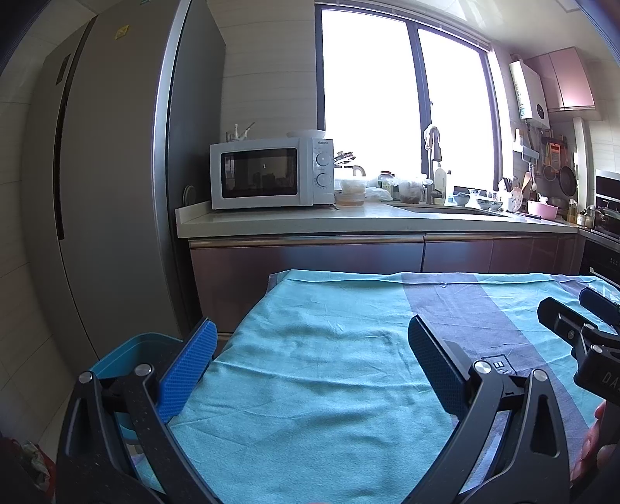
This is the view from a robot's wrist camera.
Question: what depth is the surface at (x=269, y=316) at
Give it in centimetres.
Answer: 32.6 centimeters

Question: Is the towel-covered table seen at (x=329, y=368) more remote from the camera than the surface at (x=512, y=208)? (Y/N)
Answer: N

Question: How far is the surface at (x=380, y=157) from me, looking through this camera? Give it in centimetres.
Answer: 130.2 centimeters

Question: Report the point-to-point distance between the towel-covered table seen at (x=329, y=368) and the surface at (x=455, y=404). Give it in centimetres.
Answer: 18.7 centimeters

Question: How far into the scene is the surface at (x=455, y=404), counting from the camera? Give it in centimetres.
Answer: 5.8 centimeters

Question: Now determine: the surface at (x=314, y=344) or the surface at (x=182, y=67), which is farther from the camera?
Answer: the surface at (x=182, y=67)

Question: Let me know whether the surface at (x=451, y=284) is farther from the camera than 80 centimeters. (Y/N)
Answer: N

